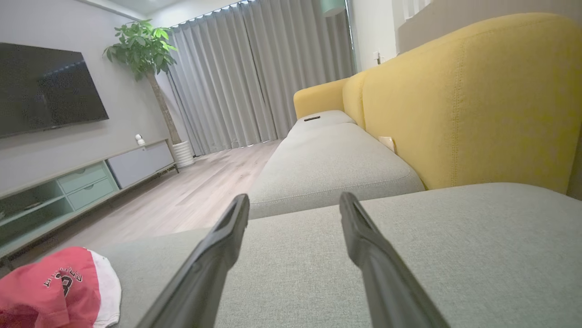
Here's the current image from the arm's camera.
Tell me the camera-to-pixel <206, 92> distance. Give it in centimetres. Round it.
374 centimetres
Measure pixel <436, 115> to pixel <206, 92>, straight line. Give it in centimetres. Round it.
389 centimetres
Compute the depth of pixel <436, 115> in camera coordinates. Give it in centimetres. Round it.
55 centimetres
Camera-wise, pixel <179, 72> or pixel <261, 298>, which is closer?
Pixel <261, 298>
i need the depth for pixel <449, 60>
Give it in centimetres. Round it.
49 centimetres
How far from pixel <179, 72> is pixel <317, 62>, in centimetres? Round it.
225 centimetres
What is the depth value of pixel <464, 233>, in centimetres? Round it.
30 centimetres
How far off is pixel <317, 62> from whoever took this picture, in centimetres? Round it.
341 centimetres
